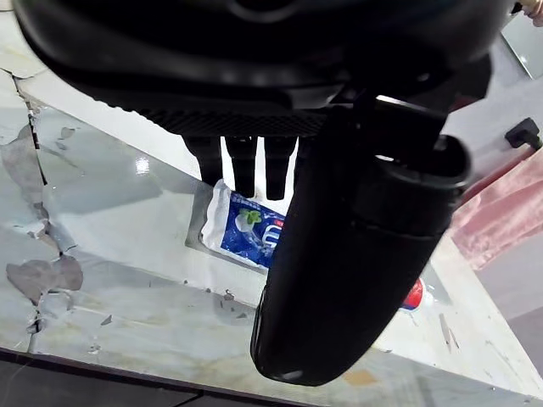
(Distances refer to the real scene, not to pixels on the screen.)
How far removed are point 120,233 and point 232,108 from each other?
96mm

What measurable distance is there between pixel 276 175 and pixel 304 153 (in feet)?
0.12

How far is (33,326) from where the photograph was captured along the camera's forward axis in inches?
5.75

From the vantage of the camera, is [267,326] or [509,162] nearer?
[267,326]

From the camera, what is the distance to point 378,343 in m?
0.18

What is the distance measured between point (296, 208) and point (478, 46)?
0.04 meters

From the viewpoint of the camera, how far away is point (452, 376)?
0.703 ft

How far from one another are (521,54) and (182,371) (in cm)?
74.7

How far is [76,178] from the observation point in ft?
0.41

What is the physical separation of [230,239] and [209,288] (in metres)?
0.03

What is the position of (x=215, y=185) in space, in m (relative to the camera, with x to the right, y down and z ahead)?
(-0.045, -0.019, 0.175)

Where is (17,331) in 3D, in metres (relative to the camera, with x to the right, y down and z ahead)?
(-0.154, 0.068, 0.150)

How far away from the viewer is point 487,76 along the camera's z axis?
4.7 centimetres

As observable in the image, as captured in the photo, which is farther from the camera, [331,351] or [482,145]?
[482,145]

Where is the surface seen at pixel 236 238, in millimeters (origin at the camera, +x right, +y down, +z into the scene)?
(-28, 15, 154)

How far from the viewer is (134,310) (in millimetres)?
135

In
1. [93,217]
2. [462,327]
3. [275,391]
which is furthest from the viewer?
[462,327]

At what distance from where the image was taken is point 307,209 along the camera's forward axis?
5.0 cm

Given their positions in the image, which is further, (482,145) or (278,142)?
(482,145)

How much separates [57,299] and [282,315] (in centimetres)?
12.9

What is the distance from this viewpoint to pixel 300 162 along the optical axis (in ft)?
0.41

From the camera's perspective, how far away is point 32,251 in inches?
4.12

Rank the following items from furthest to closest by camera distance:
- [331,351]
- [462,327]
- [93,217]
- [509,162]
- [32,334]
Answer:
[509,162]
[462,327]
[32,334]
[93,217]
[331,351]
